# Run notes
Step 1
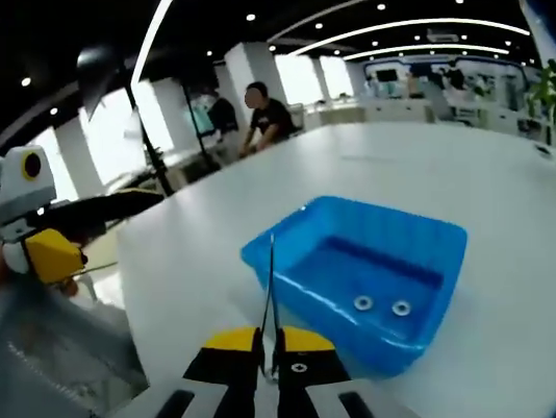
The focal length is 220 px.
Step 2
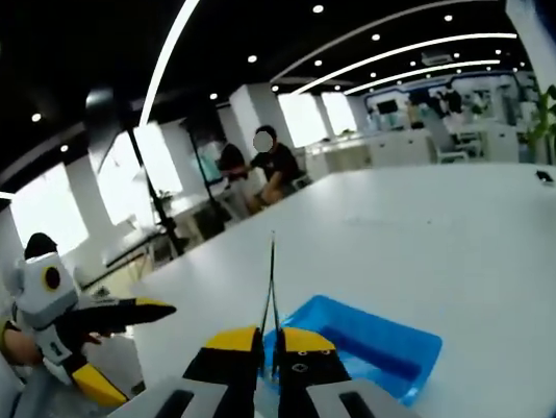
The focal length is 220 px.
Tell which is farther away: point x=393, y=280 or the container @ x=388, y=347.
Point x=393, y=280.
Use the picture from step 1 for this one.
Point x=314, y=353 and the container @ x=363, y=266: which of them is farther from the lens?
The container @ x=363, y=266.
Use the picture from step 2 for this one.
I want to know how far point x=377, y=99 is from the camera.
Approx. 4.87 m.
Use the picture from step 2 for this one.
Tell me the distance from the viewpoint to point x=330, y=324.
Approx. 0.25 m.
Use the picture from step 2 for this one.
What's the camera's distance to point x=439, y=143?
Approx. 1.40 m.
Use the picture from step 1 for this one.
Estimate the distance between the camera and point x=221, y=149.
Approx. 2.17 m.
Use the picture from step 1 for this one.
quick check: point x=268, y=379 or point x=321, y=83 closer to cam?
Point x=268, y=379.
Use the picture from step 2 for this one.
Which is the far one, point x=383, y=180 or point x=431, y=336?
Point x=383, y=180.
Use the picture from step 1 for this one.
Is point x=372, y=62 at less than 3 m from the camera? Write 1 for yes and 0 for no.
0
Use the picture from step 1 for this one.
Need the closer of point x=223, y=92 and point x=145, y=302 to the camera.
Point x=145, y=302.
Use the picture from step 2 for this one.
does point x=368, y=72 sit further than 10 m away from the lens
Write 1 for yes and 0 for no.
0
